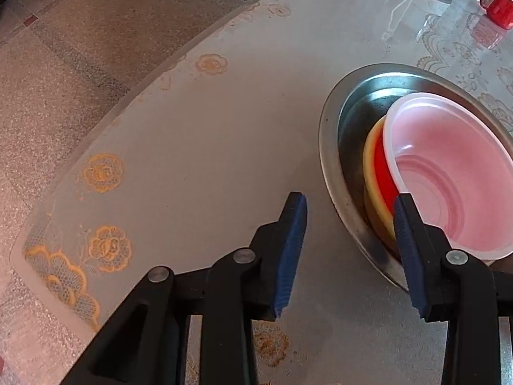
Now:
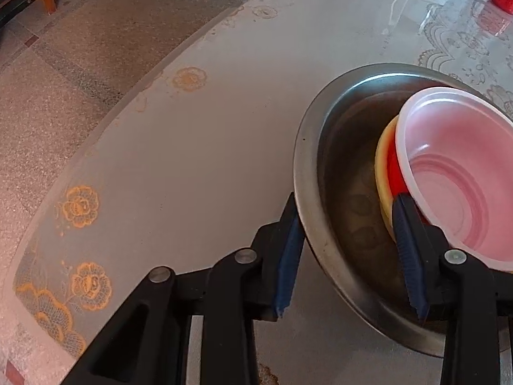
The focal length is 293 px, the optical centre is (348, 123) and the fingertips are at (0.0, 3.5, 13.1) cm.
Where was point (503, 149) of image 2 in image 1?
[480, 154]
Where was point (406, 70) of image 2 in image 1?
[409, 71]
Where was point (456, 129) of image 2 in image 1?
[437, 133]
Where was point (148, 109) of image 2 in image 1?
[172, 88]
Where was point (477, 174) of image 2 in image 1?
[453, 175]
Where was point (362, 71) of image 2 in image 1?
[372, 67]
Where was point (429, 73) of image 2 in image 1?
[429, 75]
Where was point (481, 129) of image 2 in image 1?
[462, 135]
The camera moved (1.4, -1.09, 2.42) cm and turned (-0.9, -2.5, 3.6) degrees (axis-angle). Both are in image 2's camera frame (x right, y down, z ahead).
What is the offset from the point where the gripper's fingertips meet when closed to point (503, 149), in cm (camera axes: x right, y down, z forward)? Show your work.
Same point in image 1: (480, 154)
Lens distortion: too large to triangulate
Estimated depth ~ 17.6 cm
Right of the camera ~ 10.4 cm
Down from the camera ~ 1.7 cm
From the fingertips = (right, down, depth) - fingertips = (10.4, 1.7, 17.6) - (0.0, 3.5, 13.1) = (10.4, -1.8, 4.5) cm
Would the fingertips close on that exact spot? no
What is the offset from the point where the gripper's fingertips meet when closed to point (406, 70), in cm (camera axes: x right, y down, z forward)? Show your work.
Same point in image 1: (409, 71)
Lens distortion: small
With the camera's turn undone = (409, 71) rotated by (0.9, 2.5, -3.6) degrees = (419, 62)
Parallax in x = 419 - 406 = 13 px
Pixels from centre = 419 - 348 = 71 px
Depth = (focal length * move right - pixels from centre * move ahead) / parallax = (293 * 1.4 - 71 * 2.42) / 13 = (410.2 - 171.82) / 13 = 238.38 / 13 = 18.3 cm
Right of the camera = (x - centre x) * depth / focal length = (406 - 348) * 18.3 / 293 = 3.6 cm
Down from the camera = (y - centre y) * depth / focal length = (70 - 123) * 18.3 / 293 = -3.3 cm
From the fingertips = (right, down, depth) - fingertips = (3.6, -3.3, 18.3) - (0.0, 3.5, 13.1) = (3.6, -6.8, 5.2) cm
Would the fingertips close on that exact spot? no
